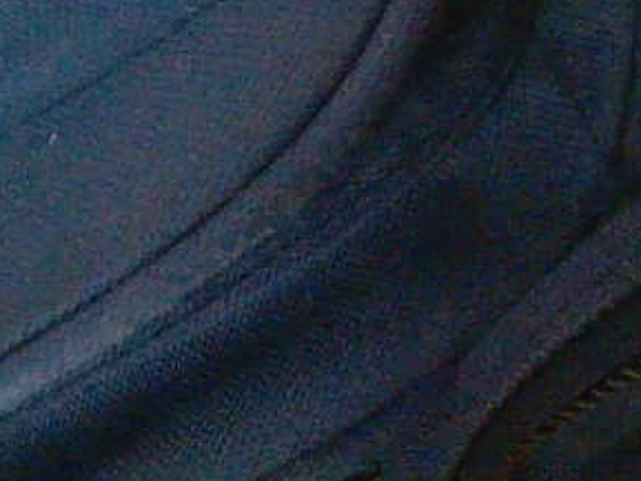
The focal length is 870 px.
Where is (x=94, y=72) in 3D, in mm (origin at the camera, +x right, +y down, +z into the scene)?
(-29, -22, 116)

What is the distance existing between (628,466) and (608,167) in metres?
0.034

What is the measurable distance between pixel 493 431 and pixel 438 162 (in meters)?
0.033

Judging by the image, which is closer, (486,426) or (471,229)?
(486,426)

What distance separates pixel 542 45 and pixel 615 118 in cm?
1.2

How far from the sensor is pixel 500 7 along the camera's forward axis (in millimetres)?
95

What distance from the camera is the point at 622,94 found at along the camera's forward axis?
0.094 metres

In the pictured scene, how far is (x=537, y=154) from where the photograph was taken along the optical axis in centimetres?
9.6

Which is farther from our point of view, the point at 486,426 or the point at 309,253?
the point at 309,253

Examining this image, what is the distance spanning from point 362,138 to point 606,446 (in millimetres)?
44

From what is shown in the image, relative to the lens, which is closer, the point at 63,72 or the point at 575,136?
the point at 575,136

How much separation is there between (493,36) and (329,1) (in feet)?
0.063

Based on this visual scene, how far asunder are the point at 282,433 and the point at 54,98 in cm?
5.5

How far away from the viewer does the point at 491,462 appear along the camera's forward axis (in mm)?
78

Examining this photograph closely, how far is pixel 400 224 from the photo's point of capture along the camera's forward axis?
9.7 cm

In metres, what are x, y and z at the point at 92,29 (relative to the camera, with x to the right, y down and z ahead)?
(-0.029, -0.027, 0.114)

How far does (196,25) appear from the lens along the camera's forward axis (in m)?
0.109

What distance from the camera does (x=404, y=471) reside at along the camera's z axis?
85 mm

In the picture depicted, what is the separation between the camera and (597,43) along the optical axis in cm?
9.4

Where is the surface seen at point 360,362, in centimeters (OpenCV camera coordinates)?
(0.5, 1.4, 9.8)

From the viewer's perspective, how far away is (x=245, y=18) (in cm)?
10.5
